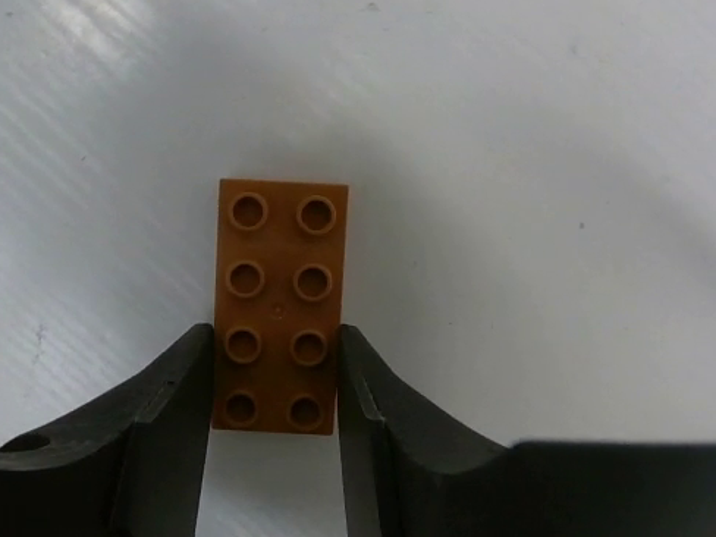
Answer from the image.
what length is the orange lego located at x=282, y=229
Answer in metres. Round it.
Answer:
Around 0.06 m.
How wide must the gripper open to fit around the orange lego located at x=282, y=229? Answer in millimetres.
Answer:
Around 30 mm.
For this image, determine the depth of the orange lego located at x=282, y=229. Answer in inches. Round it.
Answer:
Around 5 in.
